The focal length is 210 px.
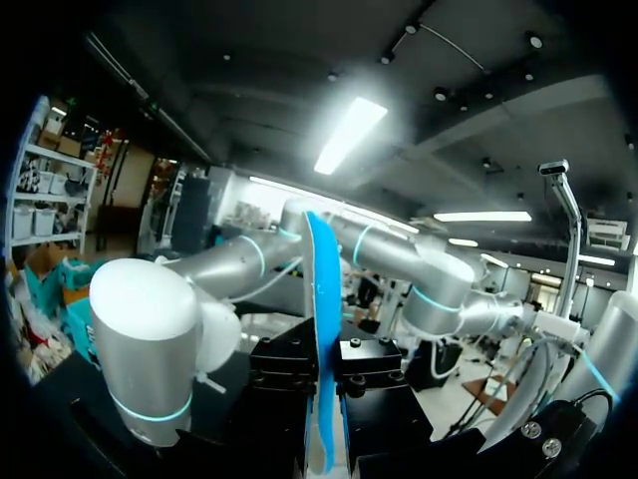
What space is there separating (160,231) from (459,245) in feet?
27.751

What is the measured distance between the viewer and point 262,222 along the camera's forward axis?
5.965m

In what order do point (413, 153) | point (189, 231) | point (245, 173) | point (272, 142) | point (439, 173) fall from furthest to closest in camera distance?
point (245, 173) → point (272, 142) → point (439, 173) → point (413, 153) → point (189, 231)

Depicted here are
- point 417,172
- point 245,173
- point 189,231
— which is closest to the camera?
point 189,231

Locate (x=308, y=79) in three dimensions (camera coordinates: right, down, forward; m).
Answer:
(-0.262, -2.226, 2.134)

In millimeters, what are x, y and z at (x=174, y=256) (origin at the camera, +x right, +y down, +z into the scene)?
(-1234, 77, 1374)

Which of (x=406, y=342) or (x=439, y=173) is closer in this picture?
(x=406, y=342)

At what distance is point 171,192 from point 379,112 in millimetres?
3798

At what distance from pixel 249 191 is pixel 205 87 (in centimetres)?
396.9

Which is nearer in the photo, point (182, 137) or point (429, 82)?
point (429, 82)

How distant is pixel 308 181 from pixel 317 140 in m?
1.785

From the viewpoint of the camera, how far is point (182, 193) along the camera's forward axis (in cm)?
155.5

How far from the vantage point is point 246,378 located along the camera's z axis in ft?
1.899

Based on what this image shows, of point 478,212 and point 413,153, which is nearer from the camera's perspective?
point 413,153

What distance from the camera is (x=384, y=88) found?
6.614 feet

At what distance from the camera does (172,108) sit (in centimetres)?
236.3

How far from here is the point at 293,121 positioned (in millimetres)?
3558

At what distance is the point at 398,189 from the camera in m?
5.330

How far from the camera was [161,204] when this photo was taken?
3.108 m

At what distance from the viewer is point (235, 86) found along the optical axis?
6.604 ft

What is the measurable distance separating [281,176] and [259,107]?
8.552ft

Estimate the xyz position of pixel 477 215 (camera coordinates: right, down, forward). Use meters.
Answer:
(2.844, -0.619, 3.282)

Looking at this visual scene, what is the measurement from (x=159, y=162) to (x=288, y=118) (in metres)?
2.707
